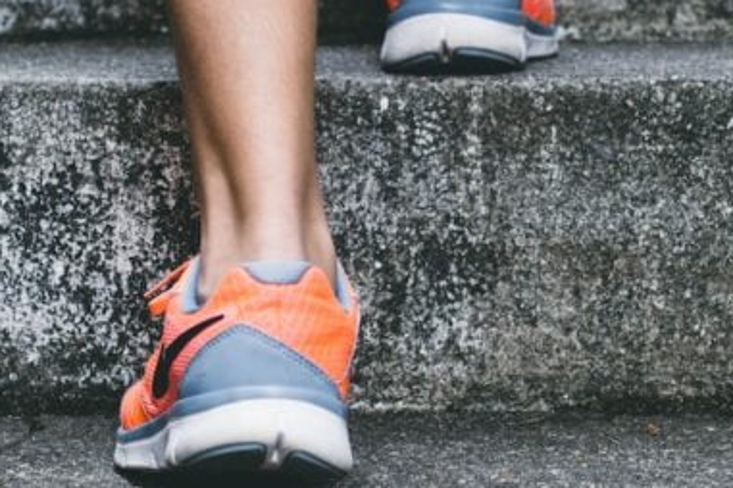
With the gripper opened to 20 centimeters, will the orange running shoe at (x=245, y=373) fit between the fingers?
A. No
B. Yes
B
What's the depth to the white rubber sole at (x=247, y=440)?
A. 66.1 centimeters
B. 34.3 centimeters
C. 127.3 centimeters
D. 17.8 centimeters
A
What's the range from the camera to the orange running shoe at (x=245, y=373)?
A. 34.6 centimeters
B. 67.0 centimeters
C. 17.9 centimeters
B
